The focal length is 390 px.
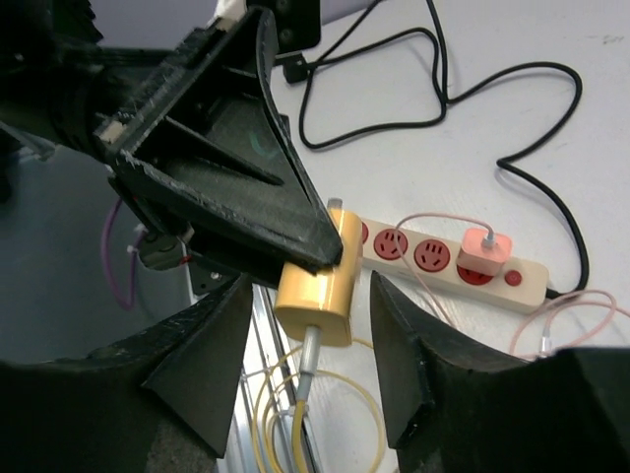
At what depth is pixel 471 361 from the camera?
0.068 m

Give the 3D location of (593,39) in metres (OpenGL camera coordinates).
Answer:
(0.364, 0.262, -0.515)

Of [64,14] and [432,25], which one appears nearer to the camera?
[64,14]

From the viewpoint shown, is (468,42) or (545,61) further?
(468,42)

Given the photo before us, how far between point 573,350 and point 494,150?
1.622ft

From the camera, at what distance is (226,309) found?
10.9 cm

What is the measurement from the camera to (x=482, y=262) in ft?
1.180

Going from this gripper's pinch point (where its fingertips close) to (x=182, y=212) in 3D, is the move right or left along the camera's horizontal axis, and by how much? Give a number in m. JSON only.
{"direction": "left", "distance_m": 0.047}

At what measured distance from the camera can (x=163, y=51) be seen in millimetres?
181

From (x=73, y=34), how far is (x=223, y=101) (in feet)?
0.424

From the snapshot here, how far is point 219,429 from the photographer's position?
103 mm

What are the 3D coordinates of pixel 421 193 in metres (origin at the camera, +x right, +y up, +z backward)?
(0.121, 0.050, -0.472)

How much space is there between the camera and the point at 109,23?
1.800 ft

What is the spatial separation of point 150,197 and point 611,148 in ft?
1.664

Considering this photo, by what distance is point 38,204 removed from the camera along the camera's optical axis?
0.600 meters

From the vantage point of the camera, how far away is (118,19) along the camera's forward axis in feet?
1.797

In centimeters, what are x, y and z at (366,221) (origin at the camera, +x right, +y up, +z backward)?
(5.0, 1.5, -44.0)

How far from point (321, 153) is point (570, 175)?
30.4 cm

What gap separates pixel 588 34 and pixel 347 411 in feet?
1.891

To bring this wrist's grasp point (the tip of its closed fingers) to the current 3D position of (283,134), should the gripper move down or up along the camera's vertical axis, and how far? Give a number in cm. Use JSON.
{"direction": "up", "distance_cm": 5.8}

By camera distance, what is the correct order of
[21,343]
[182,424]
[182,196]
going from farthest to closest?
[21,343] > [182,196] > [182,424]

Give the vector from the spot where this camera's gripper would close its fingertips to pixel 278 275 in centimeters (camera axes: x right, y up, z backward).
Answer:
(-1.5, 0.0, -3.0)

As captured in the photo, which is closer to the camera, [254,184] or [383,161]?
[254,184]

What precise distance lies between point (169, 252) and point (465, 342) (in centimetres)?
47.5

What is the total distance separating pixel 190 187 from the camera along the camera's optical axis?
0.145 m

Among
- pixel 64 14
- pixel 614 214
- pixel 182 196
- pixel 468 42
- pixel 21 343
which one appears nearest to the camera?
pixel 182 196

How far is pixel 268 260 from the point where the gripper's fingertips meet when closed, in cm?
3.9
